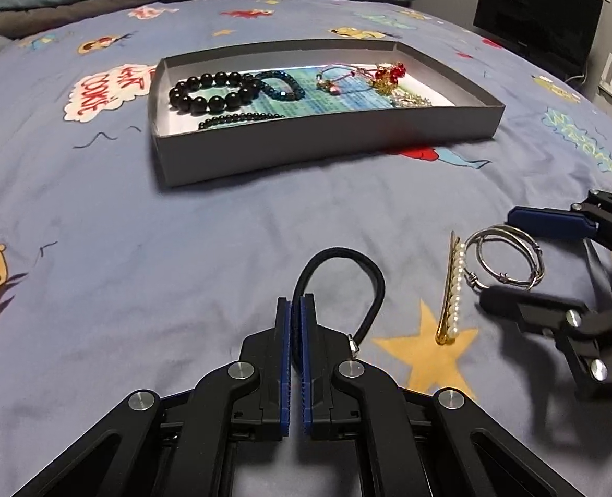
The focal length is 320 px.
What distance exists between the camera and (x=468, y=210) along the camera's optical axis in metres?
0.18

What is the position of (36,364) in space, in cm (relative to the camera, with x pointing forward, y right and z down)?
(9.3, -11.2, 5.2)

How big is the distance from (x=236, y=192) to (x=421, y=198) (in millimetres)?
113

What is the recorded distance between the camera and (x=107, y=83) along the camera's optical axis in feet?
0.92

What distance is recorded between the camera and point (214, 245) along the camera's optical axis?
0.15 metres

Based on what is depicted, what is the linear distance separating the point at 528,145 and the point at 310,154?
234 mm

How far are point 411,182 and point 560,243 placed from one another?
0.11 meters

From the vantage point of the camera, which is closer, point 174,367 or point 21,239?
point 174,367

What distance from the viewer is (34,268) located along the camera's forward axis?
128mm

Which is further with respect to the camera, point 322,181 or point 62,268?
point 322,181

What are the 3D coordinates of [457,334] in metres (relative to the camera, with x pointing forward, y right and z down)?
(0.130, 0.068, 0.039)

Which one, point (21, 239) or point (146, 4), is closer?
point (21, 239)

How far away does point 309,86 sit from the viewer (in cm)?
29.6

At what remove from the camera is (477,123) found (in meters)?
0.24

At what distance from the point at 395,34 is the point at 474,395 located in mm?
667

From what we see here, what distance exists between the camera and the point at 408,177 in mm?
202

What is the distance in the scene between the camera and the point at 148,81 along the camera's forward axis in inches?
11.14

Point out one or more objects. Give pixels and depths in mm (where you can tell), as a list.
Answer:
- black hair tie [367, 279]
- pearl hair clip [453, 295]: 141 mm
- teal bracelet [281, 87]
- bed [172, 239]: 155 mm
- shallow grey box [297, 144]: 192 mm
- black bead bracelet [213, 92]
